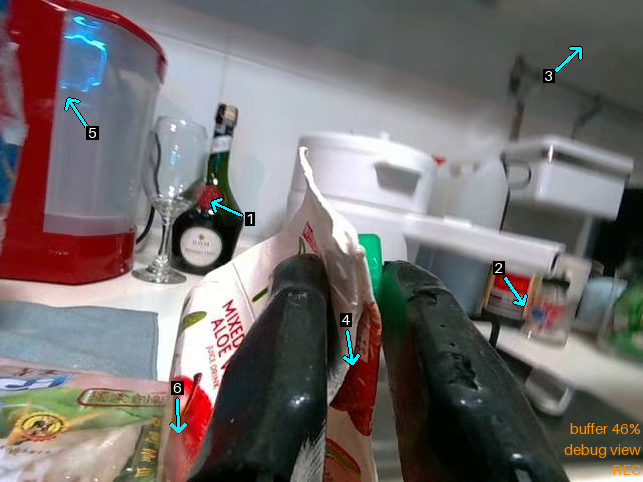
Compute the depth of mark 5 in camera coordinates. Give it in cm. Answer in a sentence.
Judging by eye, mark 5 is 39.7 centimetres from the camera.

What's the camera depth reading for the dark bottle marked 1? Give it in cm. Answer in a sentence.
The dark bottle marked 1 is at a depth of 55.4 centimetres.

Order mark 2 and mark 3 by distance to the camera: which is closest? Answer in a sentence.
Measured from the camera, the closer of mark 2 and mark 3 is mark 2.

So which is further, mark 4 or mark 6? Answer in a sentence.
In terms of distance to the camera, between mark 4 and mark 6 the larger belongs to mark 6.

